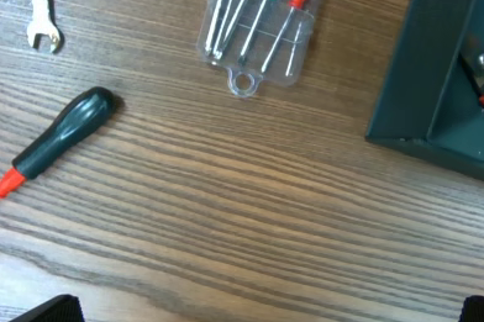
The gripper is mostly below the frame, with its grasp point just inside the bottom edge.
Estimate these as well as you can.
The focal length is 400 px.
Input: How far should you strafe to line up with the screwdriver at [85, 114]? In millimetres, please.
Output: Left by 119 millimetres
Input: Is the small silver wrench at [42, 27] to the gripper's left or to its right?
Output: Left
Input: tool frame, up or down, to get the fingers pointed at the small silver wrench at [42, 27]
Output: Up
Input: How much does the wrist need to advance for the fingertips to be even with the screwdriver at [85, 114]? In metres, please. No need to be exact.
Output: 0.17 metres
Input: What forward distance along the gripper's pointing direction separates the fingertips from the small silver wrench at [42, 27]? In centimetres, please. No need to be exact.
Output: 20 centimetres
